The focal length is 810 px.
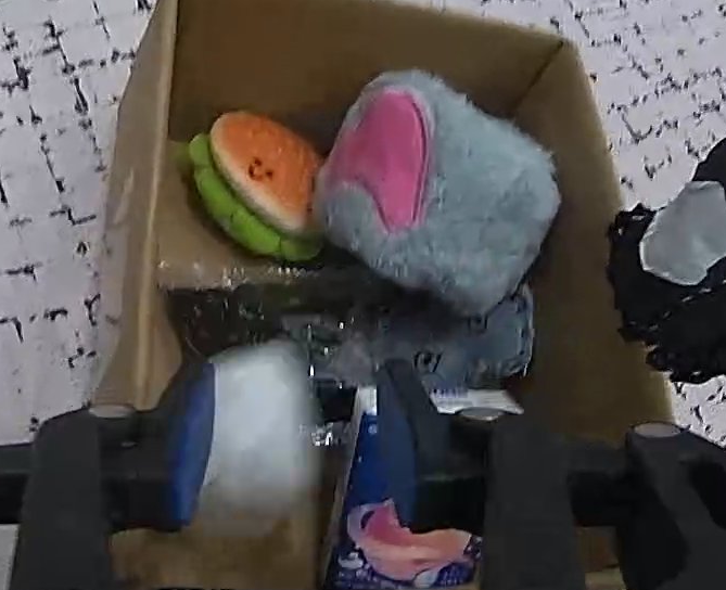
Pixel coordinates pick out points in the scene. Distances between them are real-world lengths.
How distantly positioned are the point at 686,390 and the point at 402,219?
18.1 centimetres

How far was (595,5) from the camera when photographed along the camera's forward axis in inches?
17.02

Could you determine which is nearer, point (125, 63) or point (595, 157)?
point (595, 157)

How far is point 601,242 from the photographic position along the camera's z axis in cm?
26.3

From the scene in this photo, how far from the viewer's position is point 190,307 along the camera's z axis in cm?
27.8

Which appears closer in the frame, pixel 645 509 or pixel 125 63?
pixel 645 509

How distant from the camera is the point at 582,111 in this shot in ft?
0.903

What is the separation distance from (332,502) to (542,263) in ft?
0.375

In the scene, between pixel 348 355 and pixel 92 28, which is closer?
pixel 348 355

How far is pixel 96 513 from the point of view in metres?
0.078

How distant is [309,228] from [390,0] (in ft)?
0.278

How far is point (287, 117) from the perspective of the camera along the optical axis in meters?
0.310

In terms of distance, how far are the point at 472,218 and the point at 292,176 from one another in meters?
0.072

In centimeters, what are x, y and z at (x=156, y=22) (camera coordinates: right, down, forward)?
(-6.5, -8.5, 23.8)

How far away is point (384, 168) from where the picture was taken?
25.6cm

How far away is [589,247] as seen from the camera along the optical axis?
26.9 cm

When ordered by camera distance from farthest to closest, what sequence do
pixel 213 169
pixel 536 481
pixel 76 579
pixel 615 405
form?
pixel 213 169 > pixel 615 405 > pixel 536 481 > pixel 76 579

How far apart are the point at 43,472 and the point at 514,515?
0.168 ft

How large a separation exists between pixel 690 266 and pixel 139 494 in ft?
0.448

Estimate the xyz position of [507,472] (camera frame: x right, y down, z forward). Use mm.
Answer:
(17, 21, 91)

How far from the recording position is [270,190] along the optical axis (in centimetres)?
28.1

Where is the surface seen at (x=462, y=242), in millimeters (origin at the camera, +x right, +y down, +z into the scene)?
(31, -16, 251)

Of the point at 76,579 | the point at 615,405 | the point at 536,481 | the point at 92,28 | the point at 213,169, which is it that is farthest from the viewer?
the point at 92,28
